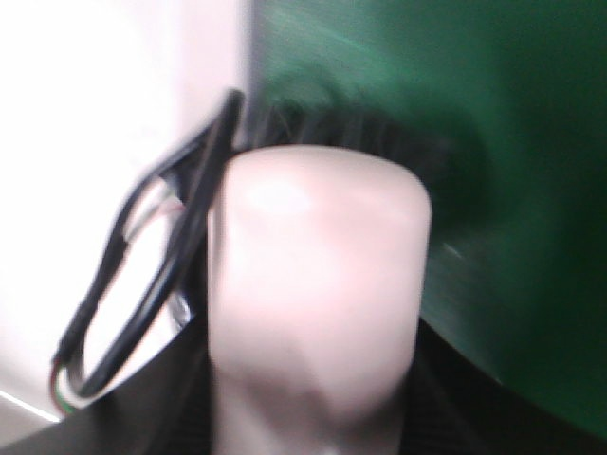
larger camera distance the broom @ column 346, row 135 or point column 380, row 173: broom @ column 346, row 135
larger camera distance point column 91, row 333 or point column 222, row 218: point column 91, row 333
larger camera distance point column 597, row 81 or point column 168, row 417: point column 597, row 81
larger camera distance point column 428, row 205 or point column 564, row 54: point column 564, row 54
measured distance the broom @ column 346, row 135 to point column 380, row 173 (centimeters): 6.5
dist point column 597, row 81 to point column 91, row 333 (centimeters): 23.8
